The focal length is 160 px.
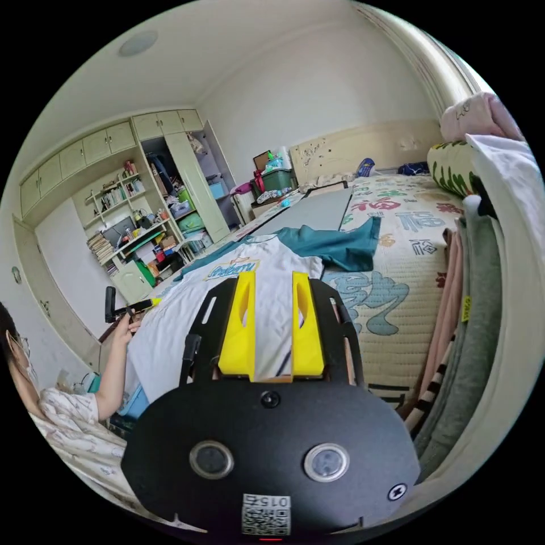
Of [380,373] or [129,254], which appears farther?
[129,254]

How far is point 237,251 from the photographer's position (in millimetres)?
732

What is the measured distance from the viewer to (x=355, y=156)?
1723 millimetres

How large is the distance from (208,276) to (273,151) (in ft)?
9.165

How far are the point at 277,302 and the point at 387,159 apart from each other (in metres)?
2.547

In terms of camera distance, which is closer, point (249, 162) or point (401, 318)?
point (401, 318)

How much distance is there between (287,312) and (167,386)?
11.46 inches

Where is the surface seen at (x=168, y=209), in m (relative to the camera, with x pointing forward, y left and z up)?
(2.340, 1.799, 1.164)

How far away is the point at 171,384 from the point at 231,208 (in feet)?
12.616

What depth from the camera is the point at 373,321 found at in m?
0.232

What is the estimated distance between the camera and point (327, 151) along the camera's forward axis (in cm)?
189.3

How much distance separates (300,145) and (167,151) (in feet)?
8.377

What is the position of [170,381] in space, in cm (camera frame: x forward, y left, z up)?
(24.8, 20.8, -21.3)

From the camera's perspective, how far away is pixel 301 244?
1.629 ft

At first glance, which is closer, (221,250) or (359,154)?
(221,250)

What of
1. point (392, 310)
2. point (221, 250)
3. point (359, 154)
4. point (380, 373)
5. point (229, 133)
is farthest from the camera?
point (229, 133)

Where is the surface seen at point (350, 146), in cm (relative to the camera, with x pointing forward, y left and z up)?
(168.8, -111.3, 184.2)

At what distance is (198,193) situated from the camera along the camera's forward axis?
2743 millimetres

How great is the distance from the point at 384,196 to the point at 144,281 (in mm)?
3173

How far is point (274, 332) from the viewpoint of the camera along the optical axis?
0.273 meters

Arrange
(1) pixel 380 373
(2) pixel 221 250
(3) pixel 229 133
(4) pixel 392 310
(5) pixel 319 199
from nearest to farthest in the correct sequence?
(1) pixel 380 373
(4) pixel 392 310
(2) pixel 221 250
(5) pixel 319 199
(3) pixel 229 133

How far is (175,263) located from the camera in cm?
271.9

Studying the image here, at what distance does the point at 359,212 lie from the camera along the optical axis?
0.623 meters
